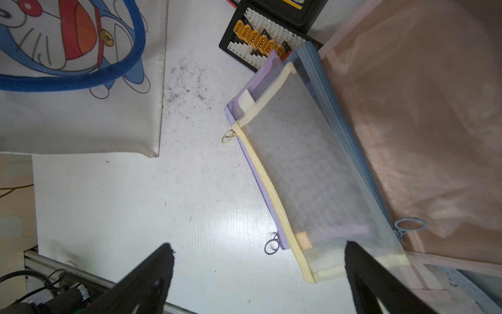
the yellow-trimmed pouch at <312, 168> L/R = right
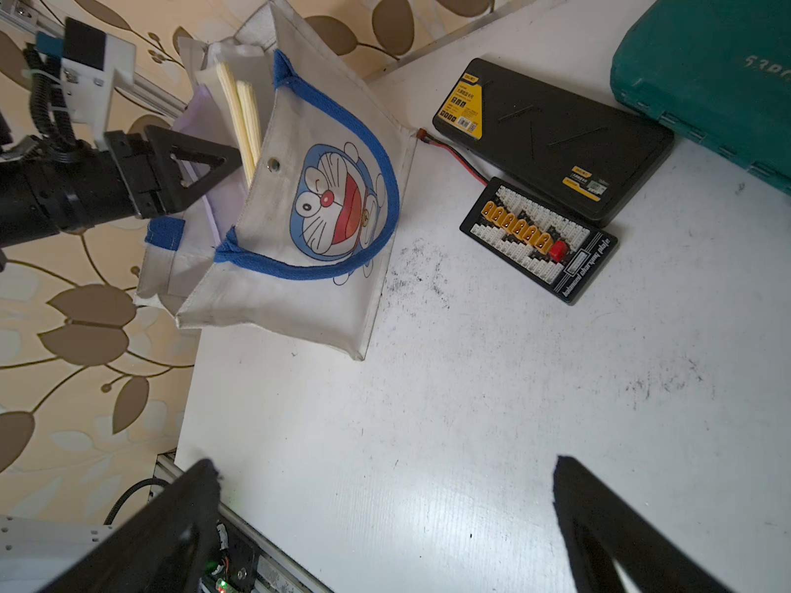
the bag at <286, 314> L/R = left
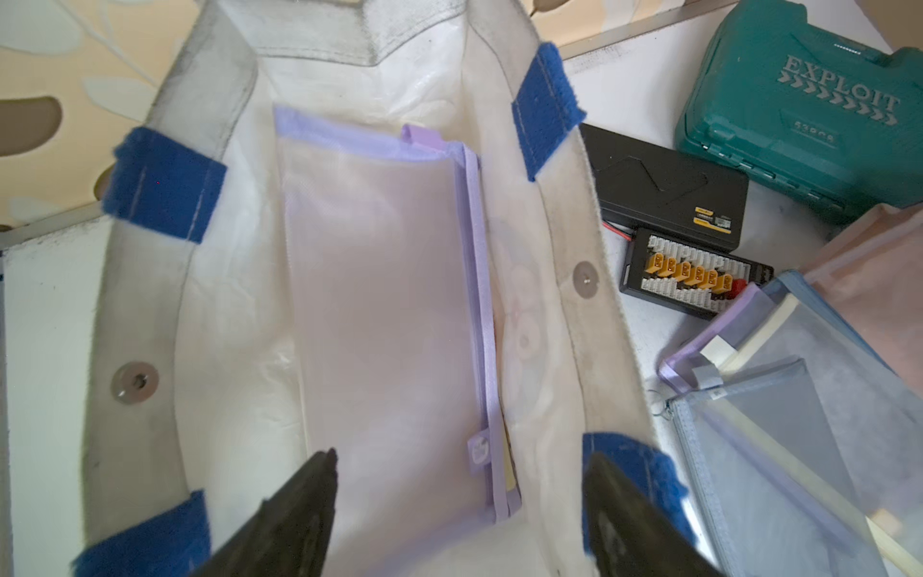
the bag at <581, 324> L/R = right
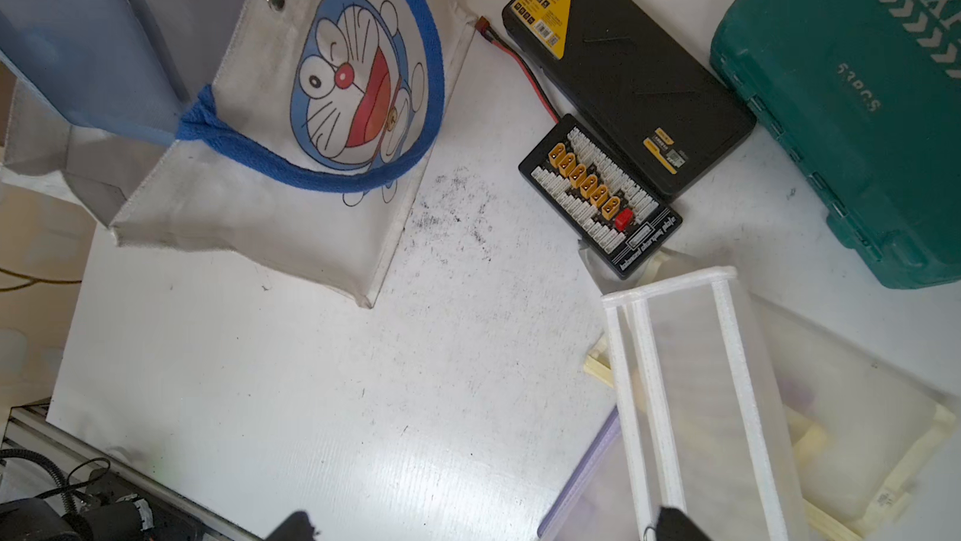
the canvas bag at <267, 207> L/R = left
